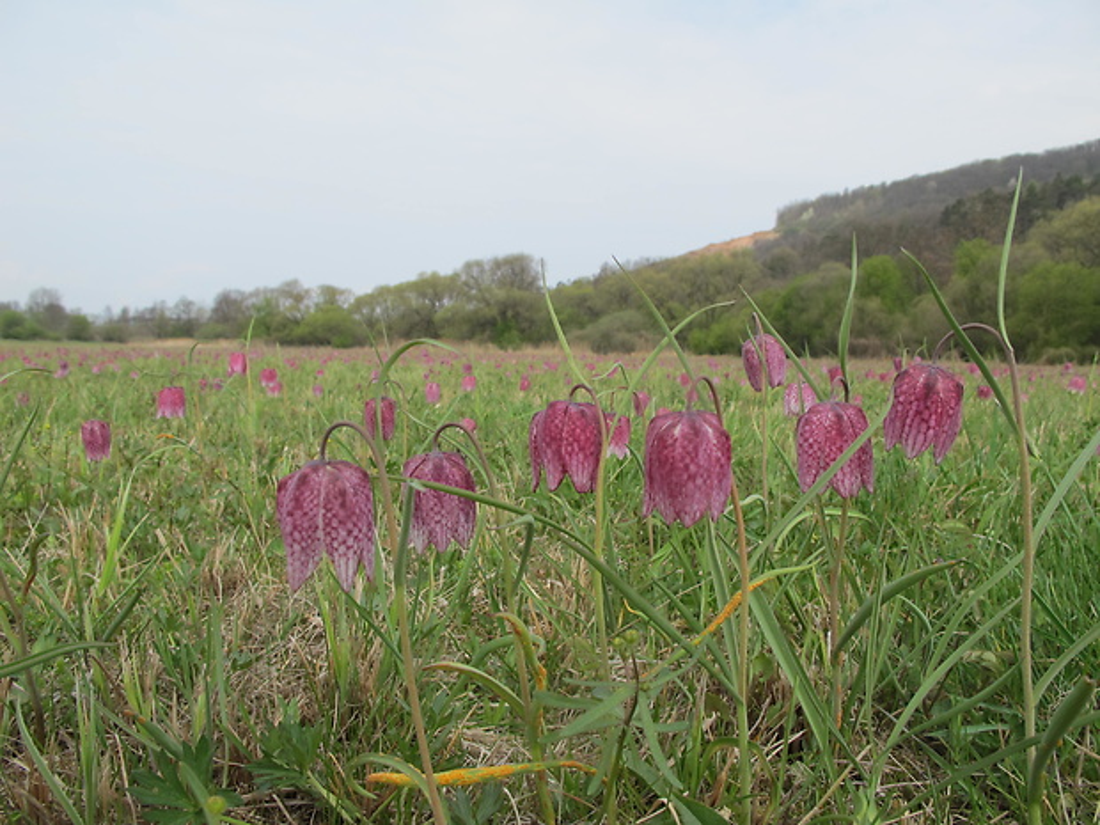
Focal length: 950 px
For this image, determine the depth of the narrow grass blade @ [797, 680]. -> 352 mm.
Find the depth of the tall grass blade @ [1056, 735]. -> That's 270 mm.
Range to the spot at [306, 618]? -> The spot at [306, 618] sits about 515 mm away.
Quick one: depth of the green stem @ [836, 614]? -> Around 381 mm.
